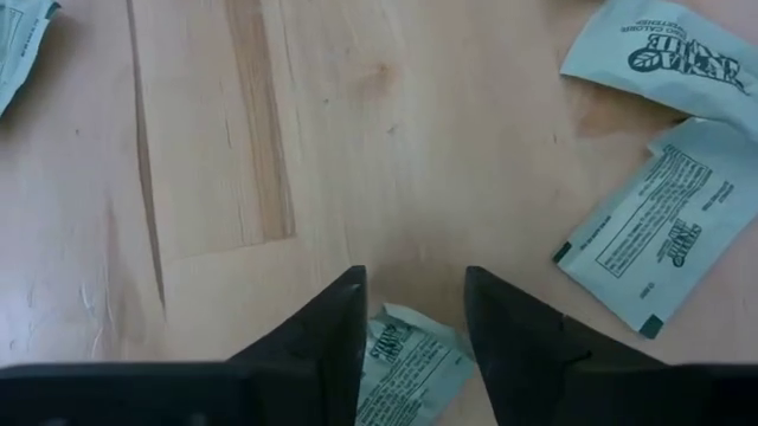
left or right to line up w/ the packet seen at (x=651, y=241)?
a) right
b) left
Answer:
a
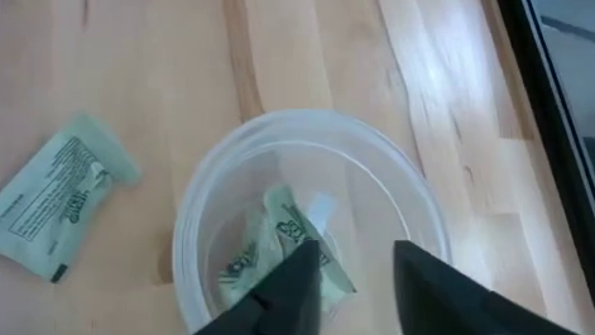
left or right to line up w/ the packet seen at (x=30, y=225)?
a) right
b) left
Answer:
b
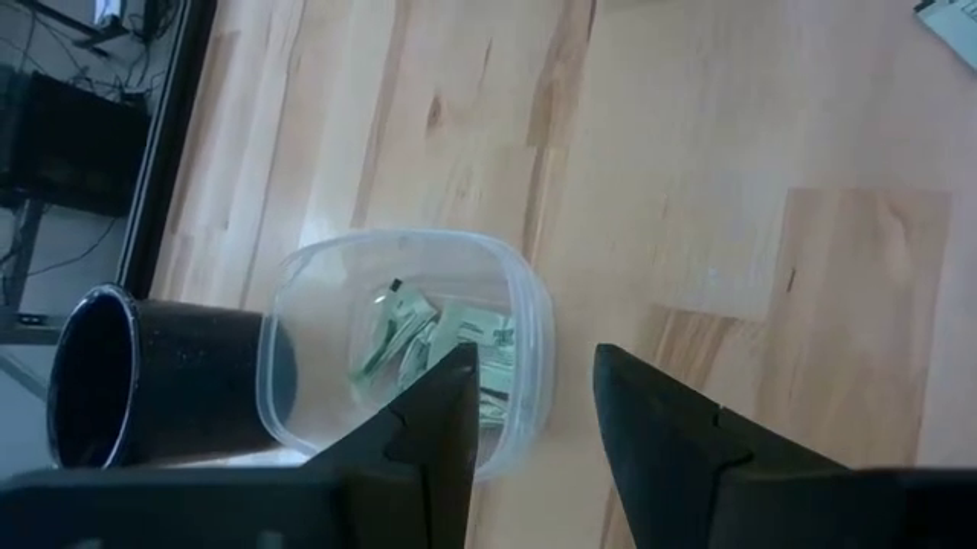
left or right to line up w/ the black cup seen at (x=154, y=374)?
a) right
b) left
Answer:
b
